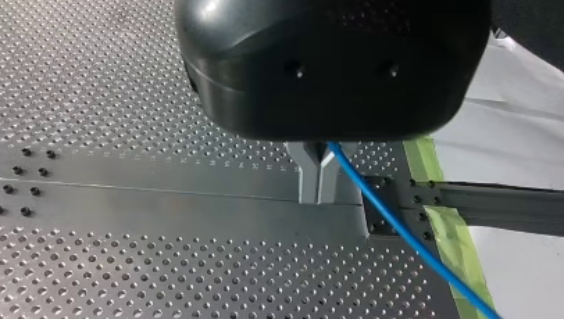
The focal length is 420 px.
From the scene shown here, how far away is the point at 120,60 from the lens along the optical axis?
702mm

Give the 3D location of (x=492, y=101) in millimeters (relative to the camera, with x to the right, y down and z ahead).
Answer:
(390, -107, 785)

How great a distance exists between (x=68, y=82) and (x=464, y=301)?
0.64 m

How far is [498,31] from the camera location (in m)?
1.02

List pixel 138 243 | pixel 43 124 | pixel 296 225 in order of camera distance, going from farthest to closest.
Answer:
pixel 43 124
pixel 296 225
pixel 138 243

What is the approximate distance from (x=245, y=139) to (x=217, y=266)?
0.685 feet

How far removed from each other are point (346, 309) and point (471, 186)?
29.8cm

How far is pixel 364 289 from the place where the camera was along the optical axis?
1.628ft

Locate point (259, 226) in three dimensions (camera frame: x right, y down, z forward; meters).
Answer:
(-0.029, 0.085, 0.532)

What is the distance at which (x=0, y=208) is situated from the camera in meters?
0.49

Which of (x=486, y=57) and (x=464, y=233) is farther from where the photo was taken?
(x=486, y=57)

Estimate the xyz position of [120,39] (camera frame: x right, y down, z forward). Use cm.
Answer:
(-27.9, -20.7, 73.9)

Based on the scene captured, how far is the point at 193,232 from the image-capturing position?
1.684ft

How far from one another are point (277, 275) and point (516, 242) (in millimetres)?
342

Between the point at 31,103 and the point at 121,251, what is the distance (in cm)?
28.5

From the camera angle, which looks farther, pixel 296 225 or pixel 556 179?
pixel 556 179

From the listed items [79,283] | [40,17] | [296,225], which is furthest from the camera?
[40,17]

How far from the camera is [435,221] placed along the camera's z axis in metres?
0.58

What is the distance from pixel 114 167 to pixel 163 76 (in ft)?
0.65

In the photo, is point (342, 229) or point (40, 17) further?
point (40, 17)

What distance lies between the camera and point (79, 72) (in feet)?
2.20

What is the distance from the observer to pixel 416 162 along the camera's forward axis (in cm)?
64.8

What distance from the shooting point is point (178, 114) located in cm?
64.2
